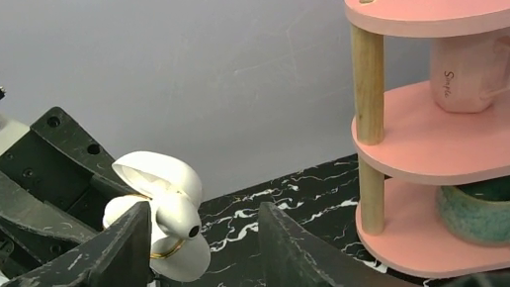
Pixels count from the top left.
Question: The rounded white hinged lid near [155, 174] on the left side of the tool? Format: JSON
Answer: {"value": true}

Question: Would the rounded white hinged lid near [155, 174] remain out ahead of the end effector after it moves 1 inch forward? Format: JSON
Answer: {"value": false}

